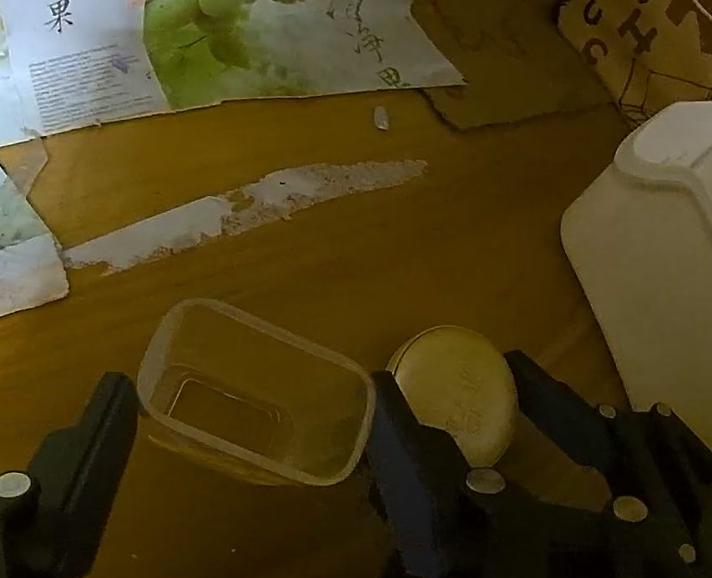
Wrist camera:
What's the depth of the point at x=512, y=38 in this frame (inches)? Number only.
12.1
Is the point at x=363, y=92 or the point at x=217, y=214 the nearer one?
point at x=217, y=214
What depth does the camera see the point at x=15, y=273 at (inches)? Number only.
5.4
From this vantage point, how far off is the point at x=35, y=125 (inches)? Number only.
6.3
